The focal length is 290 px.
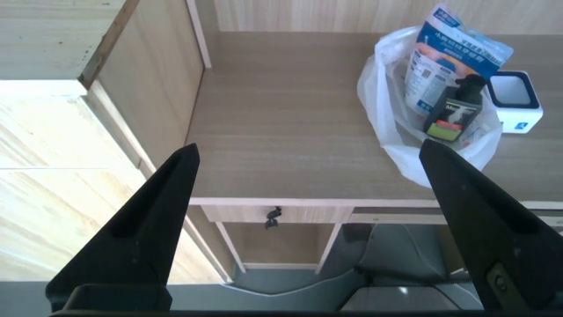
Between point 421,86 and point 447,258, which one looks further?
point 447,258

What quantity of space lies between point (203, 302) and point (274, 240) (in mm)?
328

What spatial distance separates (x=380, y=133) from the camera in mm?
475

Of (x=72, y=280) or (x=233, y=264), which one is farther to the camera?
(x=233, y=264)

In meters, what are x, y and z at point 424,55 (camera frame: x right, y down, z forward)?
(0.258, -0.195, 0.518)

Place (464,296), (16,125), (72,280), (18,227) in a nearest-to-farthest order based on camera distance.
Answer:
(72,280), (16,125), (18,227), (464,296)

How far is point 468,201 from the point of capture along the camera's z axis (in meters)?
0.096

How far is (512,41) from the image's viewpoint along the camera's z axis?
706mm

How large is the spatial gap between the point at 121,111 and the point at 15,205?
1.002 ft

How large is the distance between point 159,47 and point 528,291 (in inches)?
18.21

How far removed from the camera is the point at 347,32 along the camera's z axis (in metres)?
0.714

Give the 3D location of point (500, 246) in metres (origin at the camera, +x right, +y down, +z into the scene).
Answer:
(0.062, 0.023, 0.082)

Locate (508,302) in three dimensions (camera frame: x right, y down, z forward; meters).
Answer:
(0.062, 0.038, 0.080)

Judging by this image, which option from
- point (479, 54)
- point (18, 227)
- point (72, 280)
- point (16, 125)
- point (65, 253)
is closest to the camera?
point (72, 280)

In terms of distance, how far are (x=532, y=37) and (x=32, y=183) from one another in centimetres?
107.2

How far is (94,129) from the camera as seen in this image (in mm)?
310

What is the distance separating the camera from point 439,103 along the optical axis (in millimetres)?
492

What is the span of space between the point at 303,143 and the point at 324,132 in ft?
0.152

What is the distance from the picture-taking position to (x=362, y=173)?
497 millimetres

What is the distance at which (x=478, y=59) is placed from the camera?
46.2 cm

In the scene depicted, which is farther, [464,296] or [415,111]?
[464,296]

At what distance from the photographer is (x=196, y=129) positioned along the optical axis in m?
0.549

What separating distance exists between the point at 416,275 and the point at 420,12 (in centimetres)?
86.7
